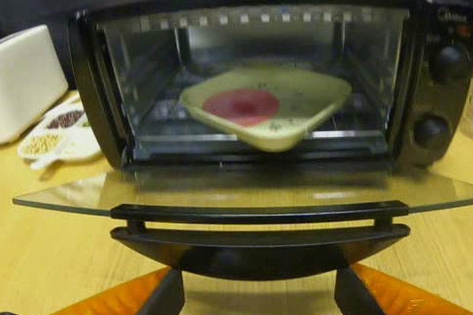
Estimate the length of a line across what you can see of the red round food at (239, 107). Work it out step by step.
True size: about 7.2 cm
Edge pixels: (202, 107), (279, 107)
Size in pixels = 279 - 202 = 77 px
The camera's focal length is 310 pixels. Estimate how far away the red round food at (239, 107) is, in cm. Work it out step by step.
Depth = focal length * true size / size in pixels = 310 * 7.2 / 77 = 29.0 cm
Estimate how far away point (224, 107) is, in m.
0.29
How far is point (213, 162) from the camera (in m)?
0.27
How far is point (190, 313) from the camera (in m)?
0.17
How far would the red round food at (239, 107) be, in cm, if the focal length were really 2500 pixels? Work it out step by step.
Depth = focal length * true size / size in pixels = 2500 * 7.2 / 77 = 233.8 cm
